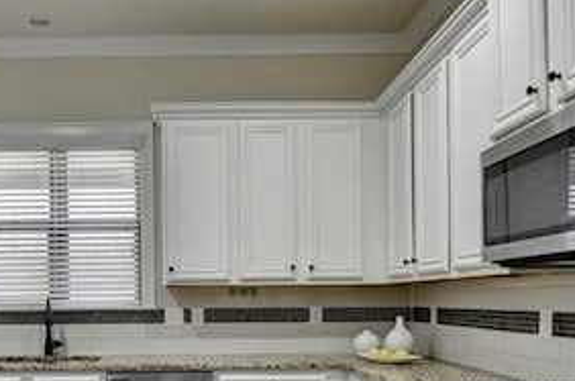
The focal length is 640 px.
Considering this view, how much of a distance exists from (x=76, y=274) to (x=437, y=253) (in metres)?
2.36

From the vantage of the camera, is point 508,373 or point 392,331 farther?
point 392,331

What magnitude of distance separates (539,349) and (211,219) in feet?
6.64

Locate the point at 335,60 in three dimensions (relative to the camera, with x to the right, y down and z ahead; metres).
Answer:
(0.31, -0.85, 4.56)

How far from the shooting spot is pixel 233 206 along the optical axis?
398cm

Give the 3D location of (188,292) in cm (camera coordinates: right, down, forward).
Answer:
(-66, 68, 420)

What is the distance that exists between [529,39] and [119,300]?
9.71 ft

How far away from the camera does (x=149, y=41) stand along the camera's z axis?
4.43 metres

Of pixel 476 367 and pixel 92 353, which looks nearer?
pixel 476 367

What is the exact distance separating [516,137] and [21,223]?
126 inches

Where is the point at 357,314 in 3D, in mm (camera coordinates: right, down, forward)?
(461, 838, 4265)

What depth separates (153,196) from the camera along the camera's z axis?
14.1ft

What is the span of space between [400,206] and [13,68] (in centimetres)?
274

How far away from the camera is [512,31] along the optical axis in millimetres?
2273

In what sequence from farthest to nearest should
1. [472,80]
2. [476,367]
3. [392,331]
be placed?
[392,331]
[476,367]
[472,80]

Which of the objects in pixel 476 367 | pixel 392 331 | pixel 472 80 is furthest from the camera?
pixel 392 331

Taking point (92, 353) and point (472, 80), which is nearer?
point (472, 80)

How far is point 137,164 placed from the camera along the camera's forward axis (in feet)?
14.1

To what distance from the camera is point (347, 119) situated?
4110 millimetres

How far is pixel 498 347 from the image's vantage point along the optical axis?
10.1 ft

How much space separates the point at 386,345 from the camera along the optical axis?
3.74 meters

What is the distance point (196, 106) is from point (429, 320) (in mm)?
1943

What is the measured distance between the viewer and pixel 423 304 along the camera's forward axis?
4112 millimetres
